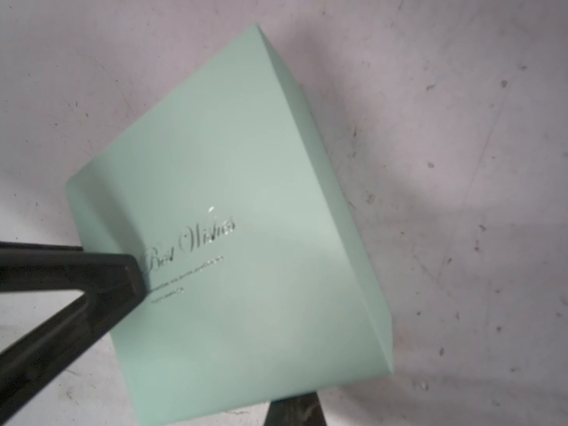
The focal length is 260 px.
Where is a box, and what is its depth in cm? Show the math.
Position in the image: (210, 193)
Opposite edges: (173, 90), (274, 399)
Apparent size = √((274 - 173)² + (399 - 90)²) = 325 px
True size ≈ 9.6 cm
Depth = focal length × true size / apparent size = 260 × 9.6 / 325 = 7.7 cm
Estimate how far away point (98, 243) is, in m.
0.099
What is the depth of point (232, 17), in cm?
9.6
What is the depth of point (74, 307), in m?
0.080
